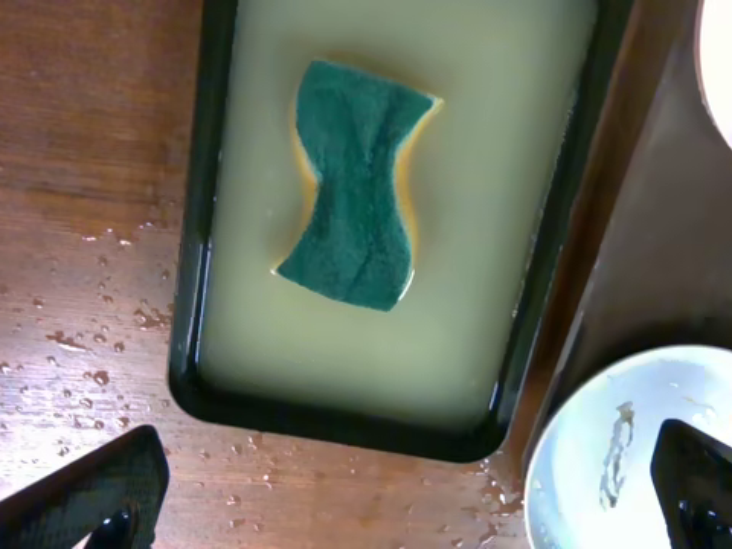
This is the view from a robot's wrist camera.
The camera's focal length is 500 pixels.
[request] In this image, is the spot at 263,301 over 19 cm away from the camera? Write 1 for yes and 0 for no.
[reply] 1
